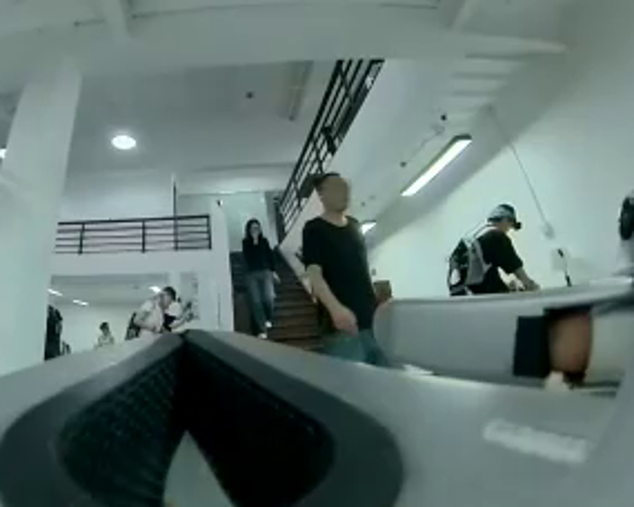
If I'm looking through this camera, how far away is pixel <5, 250> (meters)? A rough figure will do. Leave out the unit.
1.0
How much farther than pixel <25, 201> is pixel <243, 123> from the camera (meters)? A rough figure will do. Leave out the unit.
6.0
From this vantage point, how far off is pixel <437, 274> (meters)? A rough figure will do. Leave out the unit.
4.9
i need the depth for pixel <372, 183>
Report lengths in meters. A rough figure will do. Leave out the unit.
4.4
Of pixel <443, 265> and pixel <350, 121>, which is a longer way from the camera?
pixel <443, 265>
what is distance between pixel <25, 201> and pixel <443, 265>
Report lengths in meters. A rough figure will do. Leave out the unit.
4.7
